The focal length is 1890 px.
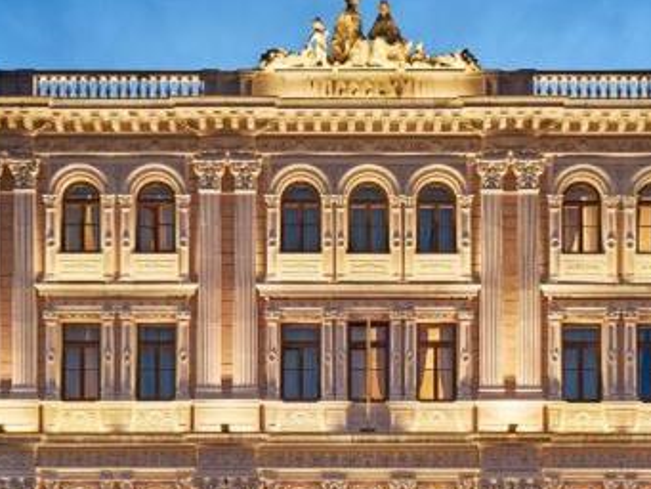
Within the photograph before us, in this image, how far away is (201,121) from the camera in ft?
180

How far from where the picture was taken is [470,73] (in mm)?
55565

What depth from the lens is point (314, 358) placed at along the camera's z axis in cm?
5451

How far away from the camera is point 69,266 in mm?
54921

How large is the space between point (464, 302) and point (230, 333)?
6833mm

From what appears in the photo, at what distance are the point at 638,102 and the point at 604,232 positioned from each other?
3.89m

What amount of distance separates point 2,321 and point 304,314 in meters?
8.69

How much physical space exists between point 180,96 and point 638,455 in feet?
54.9

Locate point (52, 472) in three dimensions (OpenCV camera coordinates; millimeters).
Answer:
(-7772, 6496, 53777)

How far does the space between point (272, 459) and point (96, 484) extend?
5072mm

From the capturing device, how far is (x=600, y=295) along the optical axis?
178 ft

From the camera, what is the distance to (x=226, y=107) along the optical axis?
5452cm

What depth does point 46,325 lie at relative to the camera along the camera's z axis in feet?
179

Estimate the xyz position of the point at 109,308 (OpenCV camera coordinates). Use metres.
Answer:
(-6.24, 1.85, 54.66)

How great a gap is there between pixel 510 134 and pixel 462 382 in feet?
24.1

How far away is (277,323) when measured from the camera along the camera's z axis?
2144 inches

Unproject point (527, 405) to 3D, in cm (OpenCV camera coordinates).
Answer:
(576, 459, 5354)

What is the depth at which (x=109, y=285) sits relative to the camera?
5454cm
